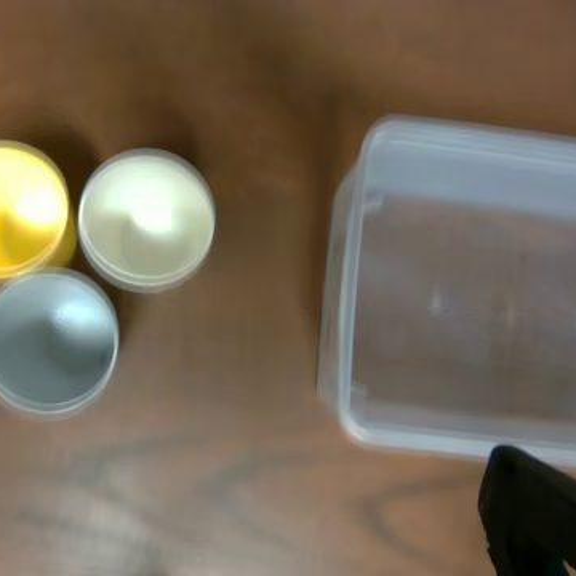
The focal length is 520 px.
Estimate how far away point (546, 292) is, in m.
0.40
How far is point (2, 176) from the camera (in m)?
0.32
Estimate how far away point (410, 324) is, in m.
0.39
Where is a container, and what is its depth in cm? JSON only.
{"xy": [146, 216], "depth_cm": 35.1}
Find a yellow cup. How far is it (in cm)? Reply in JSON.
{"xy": [0, 218], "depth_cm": 35.9}
